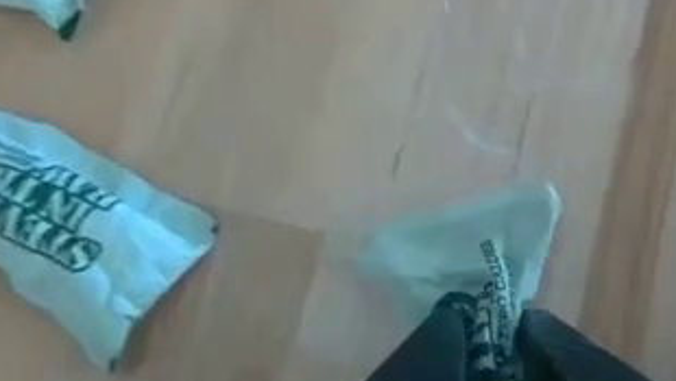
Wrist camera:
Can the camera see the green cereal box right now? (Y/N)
N
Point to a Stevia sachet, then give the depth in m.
(x=478, y=275), 0.111 m
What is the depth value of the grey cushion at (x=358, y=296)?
I don't see the grey cushion anywhere in the frame.
